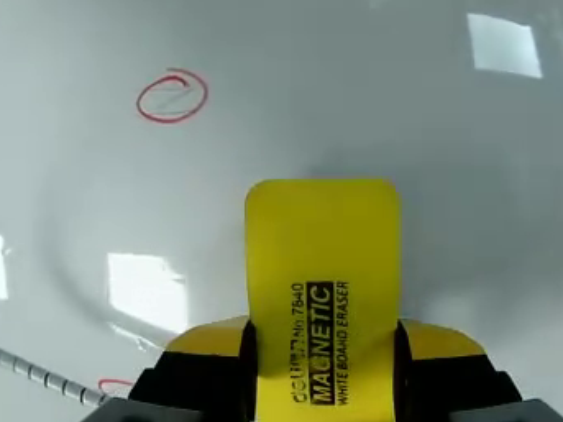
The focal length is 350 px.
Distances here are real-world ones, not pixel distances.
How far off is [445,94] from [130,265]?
0.172 m

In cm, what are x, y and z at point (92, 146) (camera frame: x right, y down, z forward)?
(-9.9, -3.0, 16.0)

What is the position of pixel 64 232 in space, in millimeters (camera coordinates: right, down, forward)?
(-118, 15, 162)

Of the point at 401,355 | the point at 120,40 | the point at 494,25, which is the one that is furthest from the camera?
the point at 120,40

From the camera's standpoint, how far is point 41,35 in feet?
0.541

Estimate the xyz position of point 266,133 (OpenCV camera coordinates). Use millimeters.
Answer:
(-7, -34, 150)

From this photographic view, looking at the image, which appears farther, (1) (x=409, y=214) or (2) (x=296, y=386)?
(1) (x=409, y=214)

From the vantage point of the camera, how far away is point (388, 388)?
0.309ft

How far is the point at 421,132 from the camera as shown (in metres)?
0.143

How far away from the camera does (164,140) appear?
155mm

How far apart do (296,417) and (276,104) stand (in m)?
0.126

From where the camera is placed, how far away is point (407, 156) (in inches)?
5.68

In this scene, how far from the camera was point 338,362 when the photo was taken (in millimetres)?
96

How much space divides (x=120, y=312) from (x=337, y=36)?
0.173 meters

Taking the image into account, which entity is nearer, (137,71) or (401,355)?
(401,355)

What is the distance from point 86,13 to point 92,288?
15.7 centimetres

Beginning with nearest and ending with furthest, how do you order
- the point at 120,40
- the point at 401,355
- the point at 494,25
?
1. the point at 401,355
2. the point at 494,25
3. the point at 120,40

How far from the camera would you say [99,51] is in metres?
0.159

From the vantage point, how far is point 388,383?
0.094 meters

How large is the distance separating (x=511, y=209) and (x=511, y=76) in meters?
0.069

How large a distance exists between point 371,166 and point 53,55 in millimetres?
197

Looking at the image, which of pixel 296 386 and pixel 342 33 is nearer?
pixel 296 386

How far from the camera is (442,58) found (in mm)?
142
